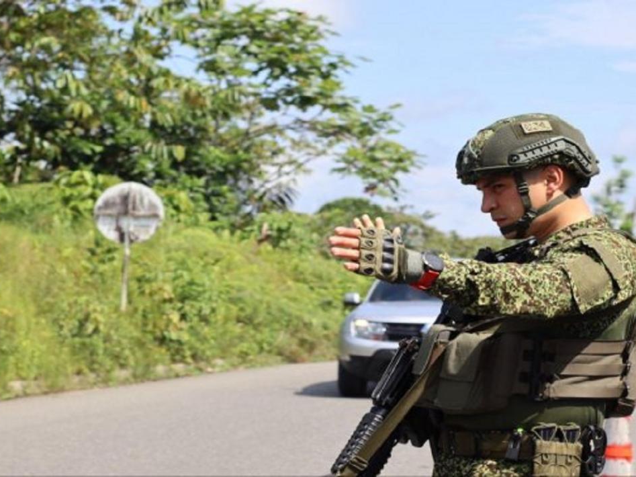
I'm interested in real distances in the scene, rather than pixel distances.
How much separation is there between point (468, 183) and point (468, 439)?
0.66 meters

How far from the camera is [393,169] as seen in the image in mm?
30275

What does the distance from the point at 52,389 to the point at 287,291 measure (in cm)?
1025

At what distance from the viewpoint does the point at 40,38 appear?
19344 millimetres

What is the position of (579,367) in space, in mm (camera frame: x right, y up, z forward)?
(648, -318, 3667)

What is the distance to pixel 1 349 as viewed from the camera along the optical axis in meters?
15.4

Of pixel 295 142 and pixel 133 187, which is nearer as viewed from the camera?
pixel 133 187

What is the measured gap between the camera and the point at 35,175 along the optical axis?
84.1 feet

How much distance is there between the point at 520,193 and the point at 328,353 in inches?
739

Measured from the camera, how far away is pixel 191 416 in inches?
520

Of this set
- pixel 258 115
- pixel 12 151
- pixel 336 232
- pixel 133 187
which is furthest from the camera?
pixel 258 115

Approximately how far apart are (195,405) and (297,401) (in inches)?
42.9

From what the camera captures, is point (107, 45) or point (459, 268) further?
point (107, 45)

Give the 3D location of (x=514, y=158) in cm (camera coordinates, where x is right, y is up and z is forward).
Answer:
(49, 20, 366)

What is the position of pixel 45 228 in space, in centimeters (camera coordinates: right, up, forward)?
(-396, 14, 2153)

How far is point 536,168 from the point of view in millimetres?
3693

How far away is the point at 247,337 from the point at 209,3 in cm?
490

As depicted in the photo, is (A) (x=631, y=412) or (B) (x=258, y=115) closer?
(A) (x=631, y=412)

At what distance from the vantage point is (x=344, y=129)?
30482mm

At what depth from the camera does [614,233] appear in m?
3.66

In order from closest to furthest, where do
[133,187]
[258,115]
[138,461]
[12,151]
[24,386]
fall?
[138,461]
[24,386]
[133,187]
[12,151]
[258,115]

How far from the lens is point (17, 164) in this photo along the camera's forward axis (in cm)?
2530

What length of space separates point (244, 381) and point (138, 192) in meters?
3.69
